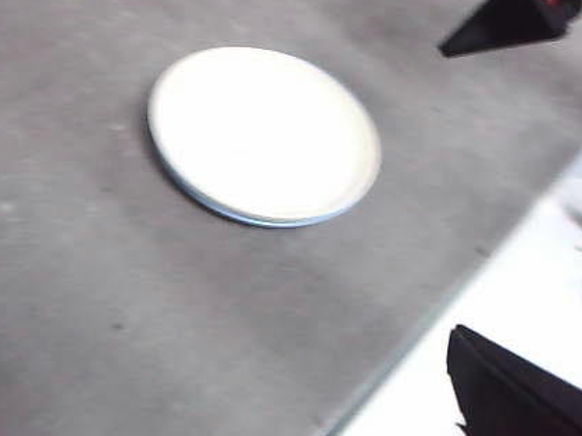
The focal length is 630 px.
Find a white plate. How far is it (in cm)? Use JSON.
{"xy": [260, 135], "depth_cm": 57.6}
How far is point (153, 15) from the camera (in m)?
0.657
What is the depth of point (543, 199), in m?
0.595
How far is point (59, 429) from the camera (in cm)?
42.6
